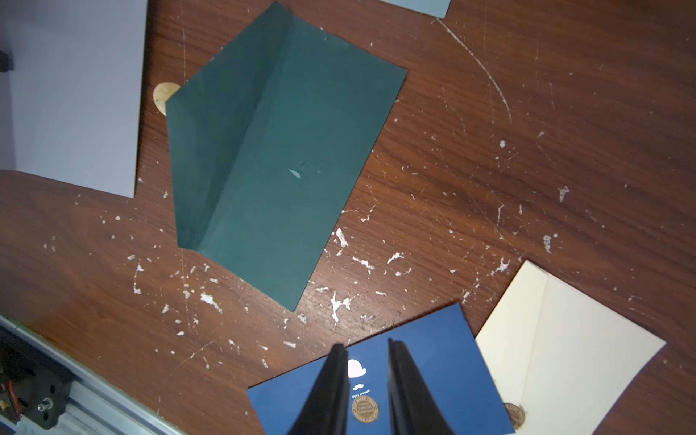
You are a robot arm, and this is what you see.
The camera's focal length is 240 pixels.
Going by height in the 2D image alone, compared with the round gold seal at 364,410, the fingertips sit higher.
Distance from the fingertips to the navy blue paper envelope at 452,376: 15.8 centimetres.
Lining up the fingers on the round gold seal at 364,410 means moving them 0.7 centimetres to the right and 15.4 centimetres down.
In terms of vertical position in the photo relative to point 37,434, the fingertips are further up.
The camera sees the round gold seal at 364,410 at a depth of 21.9 centimetres.
